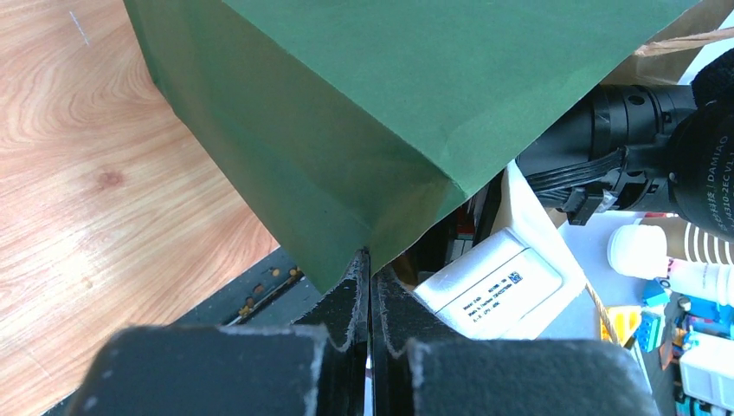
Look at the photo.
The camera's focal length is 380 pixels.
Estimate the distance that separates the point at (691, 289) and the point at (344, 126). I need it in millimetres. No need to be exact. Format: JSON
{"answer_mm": 877}

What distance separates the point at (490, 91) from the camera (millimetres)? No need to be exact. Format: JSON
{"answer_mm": 105}

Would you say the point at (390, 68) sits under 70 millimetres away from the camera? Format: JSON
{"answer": false}

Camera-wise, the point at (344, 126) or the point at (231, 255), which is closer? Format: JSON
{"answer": "point at (344, 126)"}

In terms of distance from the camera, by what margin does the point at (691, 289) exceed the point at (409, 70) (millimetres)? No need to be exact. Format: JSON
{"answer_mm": 602}

